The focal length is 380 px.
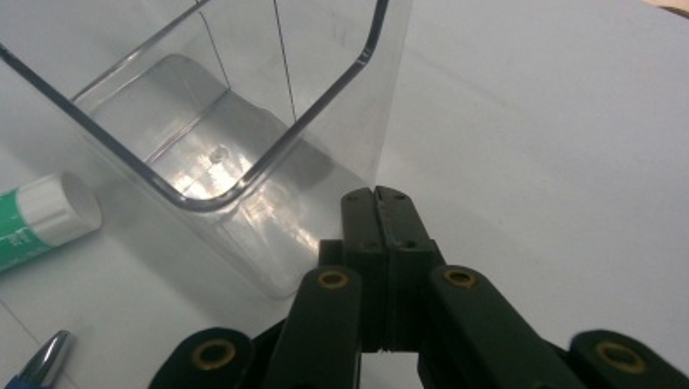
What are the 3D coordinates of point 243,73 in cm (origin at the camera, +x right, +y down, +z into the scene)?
(-4.9, -5.9, 18.2)

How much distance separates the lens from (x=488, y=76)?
0.182 metres

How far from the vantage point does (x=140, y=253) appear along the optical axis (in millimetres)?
143

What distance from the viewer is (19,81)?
0.585 feet

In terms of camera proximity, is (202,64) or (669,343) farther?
(202,64)

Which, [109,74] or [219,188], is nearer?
[219,188]

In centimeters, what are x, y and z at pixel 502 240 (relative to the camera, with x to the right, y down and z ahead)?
(6.2, 1.8, 14.7)

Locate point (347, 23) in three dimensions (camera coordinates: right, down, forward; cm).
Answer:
(0.1, -9.1, 19.8)

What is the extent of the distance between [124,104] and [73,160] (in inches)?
1.34

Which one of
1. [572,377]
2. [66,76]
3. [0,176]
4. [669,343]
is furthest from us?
[66,76]

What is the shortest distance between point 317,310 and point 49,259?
5.33 inches

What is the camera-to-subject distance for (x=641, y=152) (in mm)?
165

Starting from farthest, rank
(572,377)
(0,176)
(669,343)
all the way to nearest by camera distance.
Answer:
(0,176) > (669,343) > (572,377)

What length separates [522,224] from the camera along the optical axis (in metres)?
0.150

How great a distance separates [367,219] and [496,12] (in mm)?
167

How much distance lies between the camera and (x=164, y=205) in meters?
0.151

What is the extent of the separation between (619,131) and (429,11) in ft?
0.359

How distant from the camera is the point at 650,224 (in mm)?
151

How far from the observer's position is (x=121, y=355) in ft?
0.418

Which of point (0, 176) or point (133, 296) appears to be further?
point (0, 176)

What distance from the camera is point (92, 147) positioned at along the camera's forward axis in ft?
0.533

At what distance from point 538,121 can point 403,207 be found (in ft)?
0.362

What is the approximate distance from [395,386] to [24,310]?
135 millimetres
